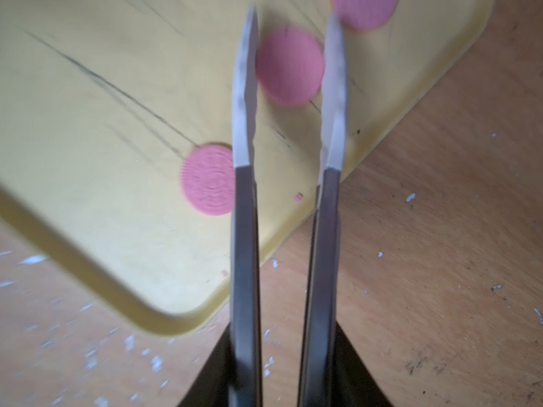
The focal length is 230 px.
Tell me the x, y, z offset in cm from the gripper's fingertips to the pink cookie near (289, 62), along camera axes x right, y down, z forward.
[0.7, -13.2, 4.8]
